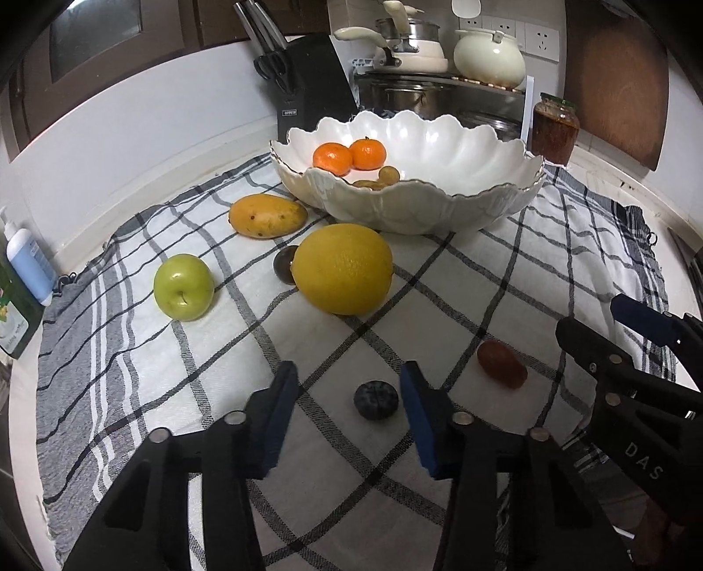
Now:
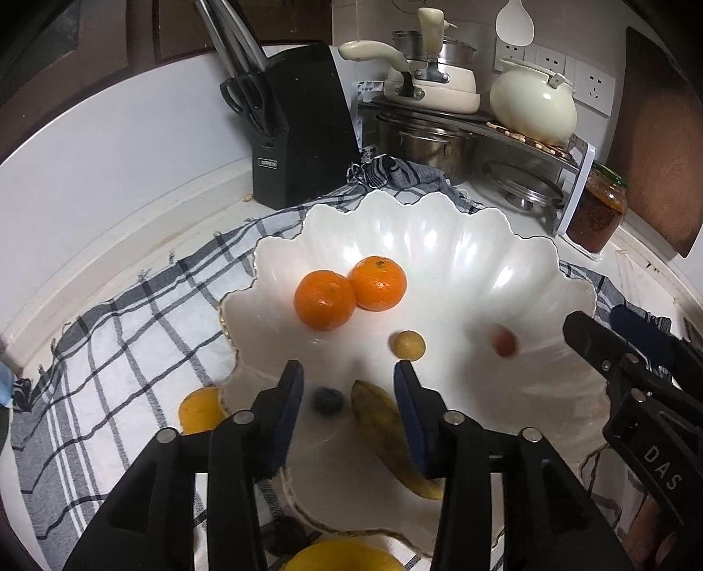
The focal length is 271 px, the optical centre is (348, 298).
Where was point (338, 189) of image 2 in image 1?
hidden
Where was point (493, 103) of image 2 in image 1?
[456, 63]
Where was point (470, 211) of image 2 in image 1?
hidden
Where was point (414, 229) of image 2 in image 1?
[391, 126]
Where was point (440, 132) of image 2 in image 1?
[418, 87]
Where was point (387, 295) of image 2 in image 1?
[374, 157]
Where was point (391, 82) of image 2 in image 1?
[377, 57]
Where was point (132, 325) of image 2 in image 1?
[187, 206]
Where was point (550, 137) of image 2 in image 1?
[503, 80]
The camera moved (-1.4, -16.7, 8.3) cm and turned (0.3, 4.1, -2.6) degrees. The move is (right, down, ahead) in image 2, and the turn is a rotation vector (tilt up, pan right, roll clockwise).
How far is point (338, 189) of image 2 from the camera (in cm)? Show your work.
In image 1: hidden, so can't triangulate
Depth ≈ 38.7 cm
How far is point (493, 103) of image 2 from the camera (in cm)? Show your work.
In image 1: (456, 63)
Lens distortion: too large to triangulate
Depth ≈ 30.8 cm
